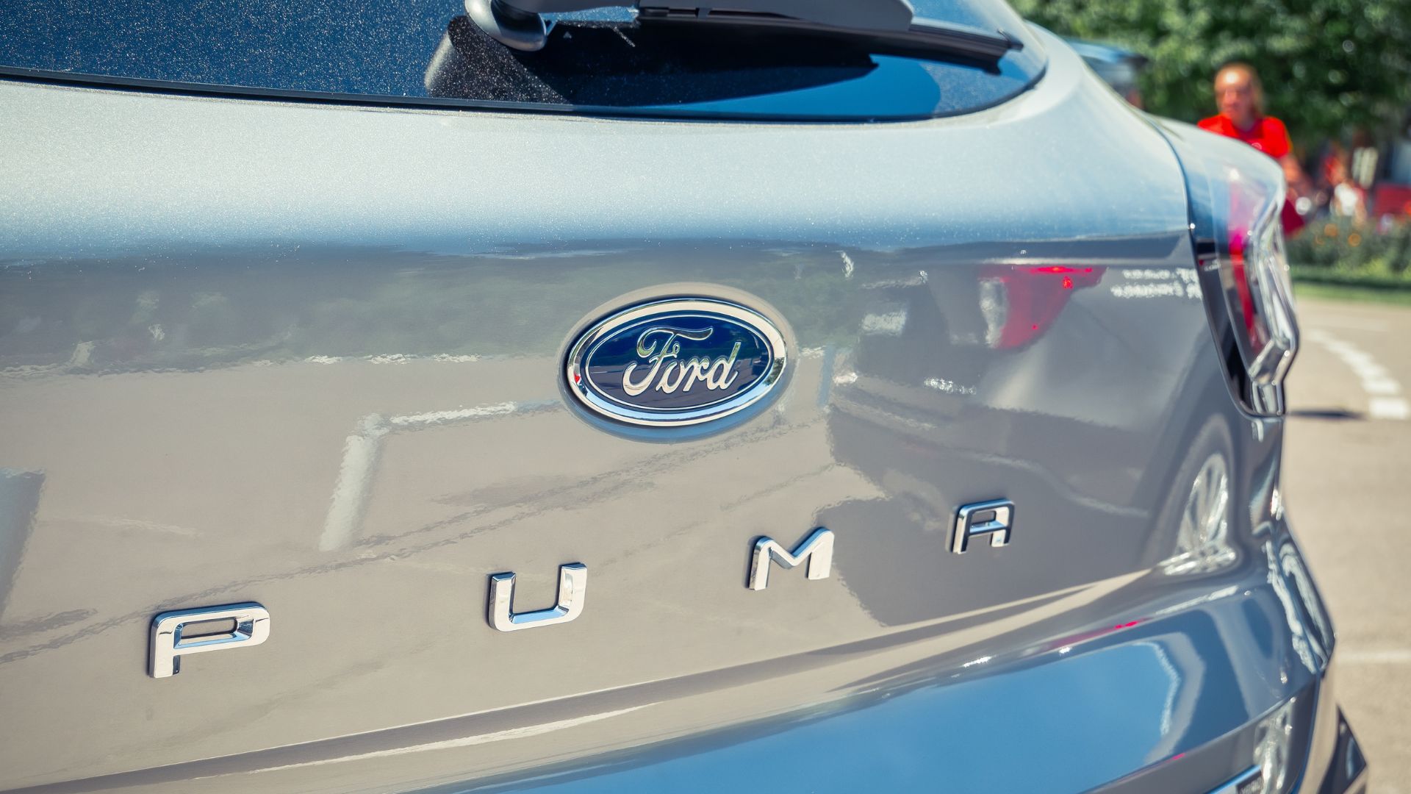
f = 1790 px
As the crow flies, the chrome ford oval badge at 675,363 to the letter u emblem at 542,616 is 0.165 meters.
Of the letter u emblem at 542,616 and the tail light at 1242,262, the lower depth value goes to the letter u emblem.
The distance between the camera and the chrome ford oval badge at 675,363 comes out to 1.025 meters.
